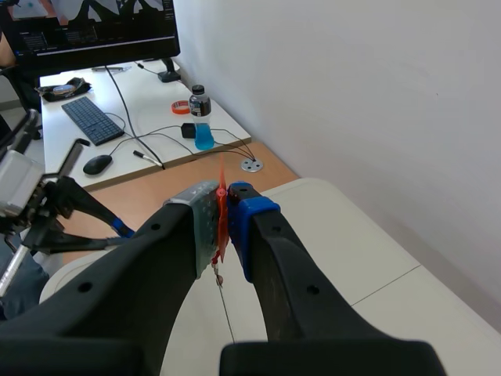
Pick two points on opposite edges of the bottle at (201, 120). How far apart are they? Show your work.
Physical size ≈ 22.9 cm
Edge pixels: (198, 84), (204, 149)
Size in the image = sqrt((204 - 198)^2 + (149 - 84)^2) = 65 px
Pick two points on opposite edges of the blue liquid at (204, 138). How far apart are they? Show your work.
Physical size ≈ 9.4 cm
Edge pixels: (204, 123), (204, 150)
Size in the image = 150 - 123 = 27 px
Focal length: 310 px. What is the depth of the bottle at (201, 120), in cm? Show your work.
Distance from the camera = focal length * physical size / size in the image = 310 * 22.9 / 65 = 109.2 cm
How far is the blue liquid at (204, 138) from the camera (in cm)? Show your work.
Distance from the camera = focal length * physical size / size in the image = 310 * 9.4 / 27 = 107.9 cm
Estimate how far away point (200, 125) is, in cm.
106.5
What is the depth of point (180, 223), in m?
0.094
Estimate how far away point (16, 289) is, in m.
0.950
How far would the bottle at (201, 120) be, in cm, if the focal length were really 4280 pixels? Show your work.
Distance from the camera = focal length * physical size / size in the image = 4280 * 22.9 / 65 = 1507.9 cm
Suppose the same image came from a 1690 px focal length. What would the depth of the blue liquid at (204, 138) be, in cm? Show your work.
Distance from the camera = focal length * physical size / size in the image = 1690 * 9.4 / 27 = 588.4 cm
